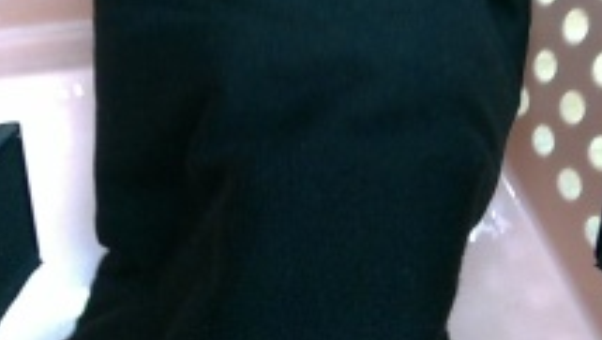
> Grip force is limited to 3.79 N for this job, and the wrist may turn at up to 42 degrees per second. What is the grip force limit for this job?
3.79 N
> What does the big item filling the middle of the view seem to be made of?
It seems to be made of soft woven fabric.
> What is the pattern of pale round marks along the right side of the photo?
It is a pattern of cream-coloured dots on a brownish-pink surface.
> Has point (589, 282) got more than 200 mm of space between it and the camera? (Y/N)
N
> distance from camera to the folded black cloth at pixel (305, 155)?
The folded black cloth at pixel (305, 155) sits about 106 mm away.
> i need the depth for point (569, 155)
Around 172 mm.
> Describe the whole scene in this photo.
A large piece of very dark fabric fills most of the view, with soft creases across it. Behind it is a pale, pinkish-white surface, with a brownish-pink dotted area on the right. Dark shapes, possibly gripper parts, show at the left and right edges.
